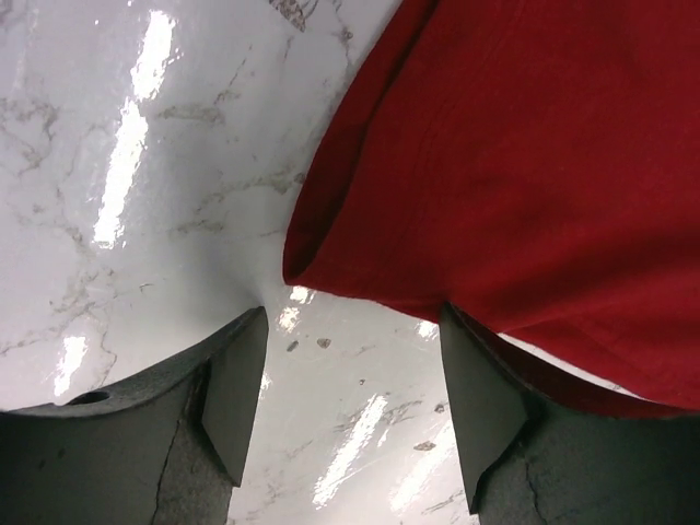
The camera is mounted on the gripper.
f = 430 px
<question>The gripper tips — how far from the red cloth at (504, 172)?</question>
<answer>0.071 metres.</answer>
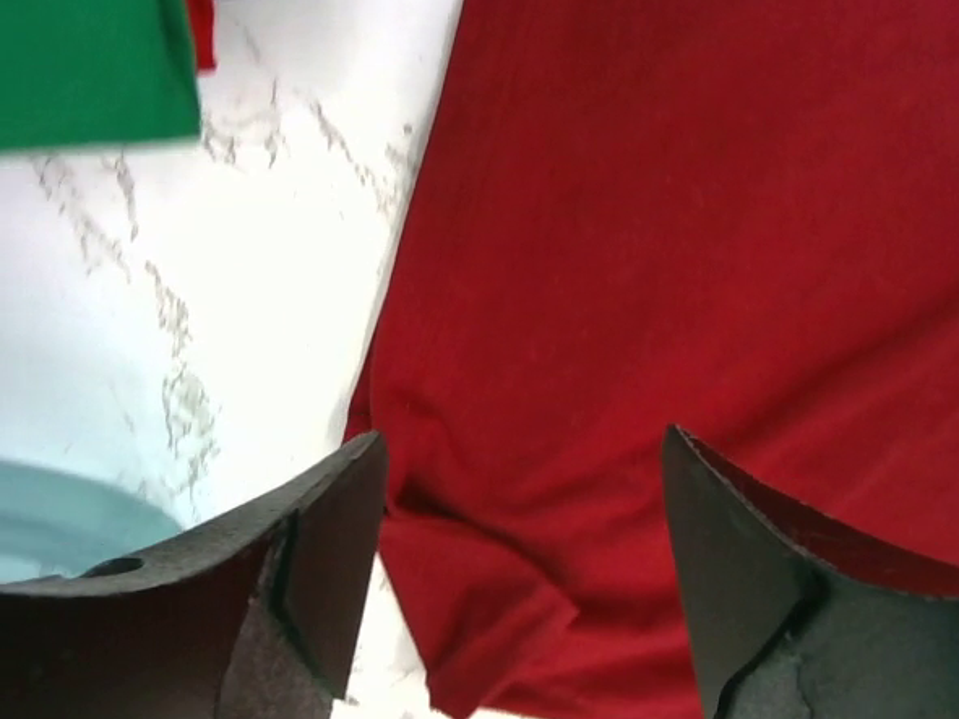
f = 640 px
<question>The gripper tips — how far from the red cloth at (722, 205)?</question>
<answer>0.154 metres.</answer>
